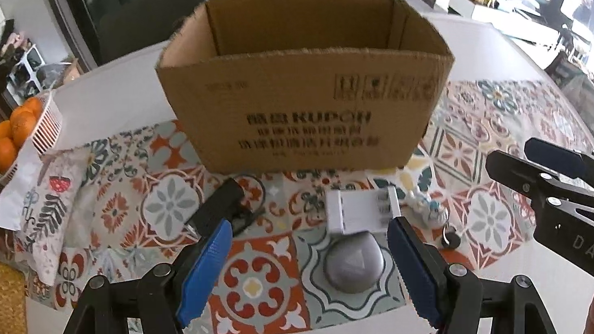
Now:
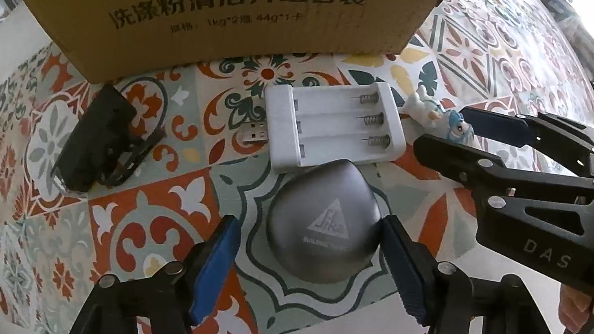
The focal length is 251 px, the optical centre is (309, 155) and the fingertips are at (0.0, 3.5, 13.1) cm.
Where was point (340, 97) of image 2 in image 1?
[366, 197]
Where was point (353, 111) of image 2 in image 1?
[373, 204]
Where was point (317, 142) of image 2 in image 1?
[353, 221]
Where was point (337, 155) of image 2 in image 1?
[363, 228]
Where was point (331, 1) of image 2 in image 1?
[360, 145]
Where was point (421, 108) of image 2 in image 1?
[414, 200]
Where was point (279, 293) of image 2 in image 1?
[325, 302]
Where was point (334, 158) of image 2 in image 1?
[361, 230]
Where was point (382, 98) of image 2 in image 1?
[390, 197]
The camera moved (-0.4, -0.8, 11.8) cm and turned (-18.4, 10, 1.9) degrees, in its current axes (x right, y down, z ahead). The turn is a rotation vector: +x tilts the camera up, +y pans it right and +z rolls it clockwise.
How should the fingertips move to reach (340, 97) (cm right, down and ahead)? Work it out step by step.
In image 1: (366, 197)
Lens distortion: too large to triangulate
Estimated depth ≈ 14.5 cm
Right of the camera = (x − centre x) × depth ÷ focal length = (340 − 309) × 14.5 ÷ 251 = 1.8 cm
Down from the camera = (y − centre y) × depth ÷ focal length = (97 − 155) × 14.5 ÷ 251 = -3.4 cm
From the fingertips = (right, down, depth) − fingertips = (1.8, -3.4, 14.5) − (0.0, 3.5, 13.1) = (1.8, -6.9, 1.4) cm
Would closing now pinch that exact spot? no
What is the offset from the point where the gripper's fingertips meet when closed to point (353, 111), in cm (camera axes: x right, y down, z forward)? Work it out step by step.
In image 1: (373, 204)
Lens distortion: too large to triangulate
Estimated depth ≈ 14.5 cm
Right of the camera = (x − centre x) × depth ÷ focal length = (353 − 309) × 14.5 ÷ 251 = 2.5 cm
Down from the camera = (y − centre y) × depth ÷ focal length = (111 − 155) × 14.5 ÷ 251 = -2.5 cm
From the fingertips = (right, down, depth) − fingertips = (2.5, -2.5, 14.5) − (0.0, 3.5, 13.1) = (2.5, -6.0, 1.4) cm
Would closing now pinch that exact spot? no
